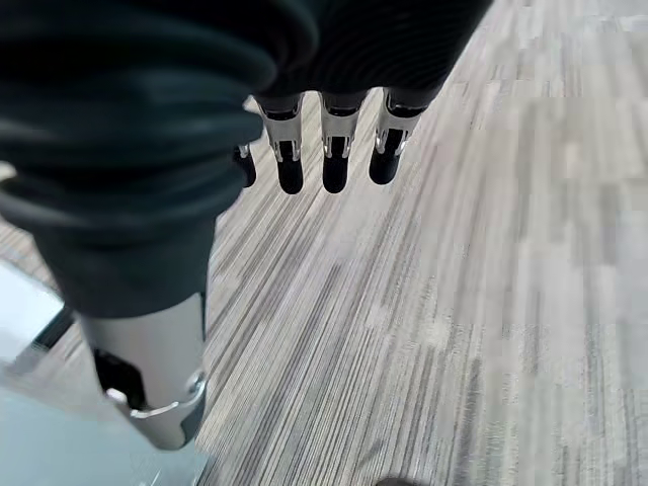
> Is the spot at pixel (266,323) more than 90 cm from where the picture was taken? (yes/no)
no
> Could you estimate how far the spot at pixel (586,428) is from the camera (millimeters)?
405 mm
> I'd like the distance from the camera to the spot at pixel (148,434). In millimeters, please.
93 mm
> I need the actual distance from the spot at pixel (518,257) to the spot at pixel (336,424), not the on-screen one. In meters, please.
0.424 m
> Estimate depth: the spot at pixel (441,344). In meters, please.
0.517 m
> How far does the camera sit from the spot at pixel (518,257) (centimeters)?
56.7 cm
